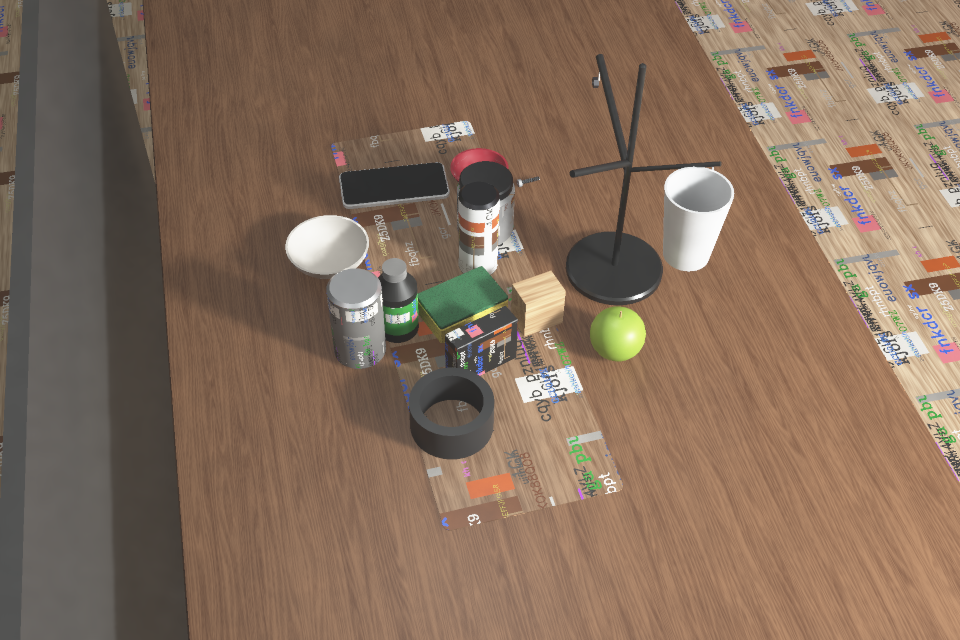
the spot at 560,501 z distance from camera: 4.4 ft
the spot at 296,438 range from camera: 4.6 ft
the cup at pixel 693,227 depth (from camera): 4.5 ft
the can at pixel 356,318 distance from viewpoint: 4.6 ft
camera range to the spot at 371,291: 4.6 ft
depth separation the spot at 533,428 to the spot at 511,237: 0.7 ft
true distance the can at pixel 356,318 to the cup at pixel 693,227: 1.4 ft
